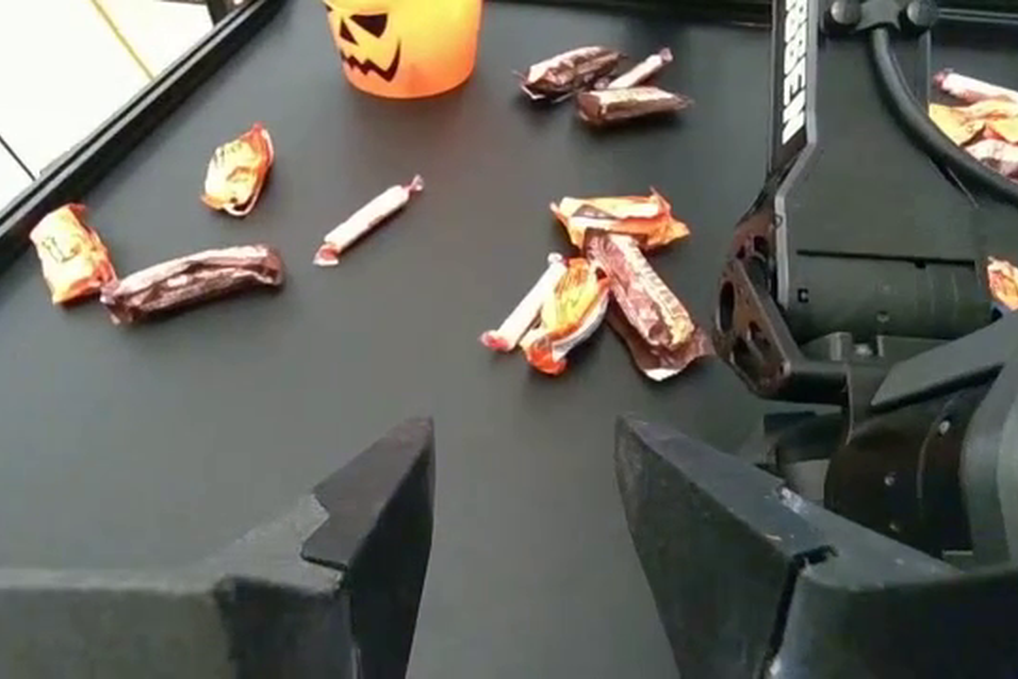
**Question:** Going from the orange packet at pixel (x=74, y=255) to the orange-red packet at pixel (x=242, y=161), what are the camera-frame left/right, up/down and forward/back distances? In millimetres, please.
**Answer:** right 82 mm, up 71 mm and forward 50 mm

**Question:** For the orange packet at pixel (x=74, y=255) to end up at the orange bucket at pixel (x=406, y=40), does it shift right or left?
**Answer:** right

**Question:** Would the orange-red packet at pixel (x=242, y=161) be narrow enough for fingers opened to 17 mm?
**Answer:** no

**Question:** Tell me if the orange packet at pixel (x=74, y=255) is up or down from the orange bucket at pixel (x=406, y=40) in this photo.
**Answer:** down

